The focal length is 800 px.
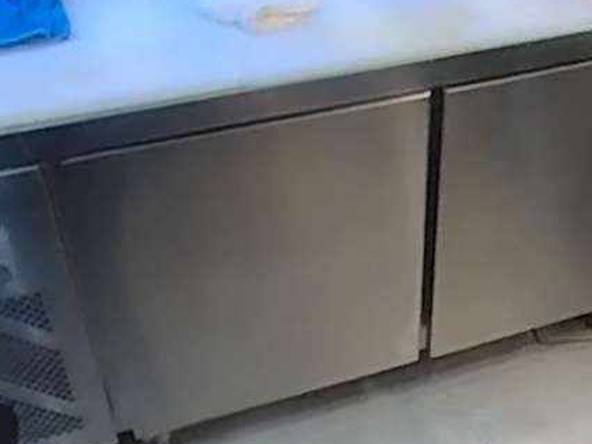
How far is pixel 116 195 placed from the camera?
1578 mm

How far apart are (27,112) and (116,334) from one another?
473mm

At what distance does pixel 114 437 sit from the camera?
1.460 metres

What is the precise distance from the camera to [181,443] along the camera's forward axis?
1697 mm

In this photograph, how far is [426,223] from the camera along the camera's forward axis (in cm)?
154.7

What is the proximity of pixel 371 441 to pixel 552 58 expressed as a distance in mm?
854

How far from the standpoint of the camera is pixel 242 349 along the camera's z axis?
1655mm

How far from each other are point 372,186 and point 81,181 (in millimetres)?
560

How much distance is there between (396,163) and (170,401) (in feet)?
2.042

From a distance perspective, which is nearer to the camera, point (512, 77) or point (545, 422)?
point (512, 77)

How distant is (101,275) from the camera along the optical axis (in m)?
1.534

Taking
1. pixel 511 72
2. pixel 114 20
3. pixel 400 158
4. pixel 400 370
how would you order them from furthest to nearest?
pixel 400 370, pixel 400 158, pixel 114 20, pixel 511 72

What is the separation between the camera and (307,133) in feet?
5.474

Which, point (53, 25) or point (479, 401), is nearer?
point (53, 25)

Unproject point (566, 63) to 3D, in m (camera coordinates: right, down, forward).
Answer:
(0.436, -0.255, 1.259)

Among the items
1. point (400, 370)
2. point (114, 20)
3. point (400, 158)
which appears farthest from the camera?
point (400, 370)

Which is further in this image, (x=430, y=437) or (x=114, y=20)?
(x=430, y=437)

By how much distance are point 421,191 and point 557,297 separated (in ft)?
1.308

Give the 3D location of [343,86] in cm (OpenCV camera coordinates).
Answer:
(7.3, -20.8, 121.9)

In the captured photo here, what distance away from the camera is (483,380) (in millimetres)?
1666

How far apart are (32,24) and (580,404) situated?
1.254 metres

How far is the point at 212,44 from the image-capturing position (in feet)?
4.327

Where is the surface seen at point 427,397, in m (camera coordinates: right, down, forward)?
(0.274, 0.363, 1.676)
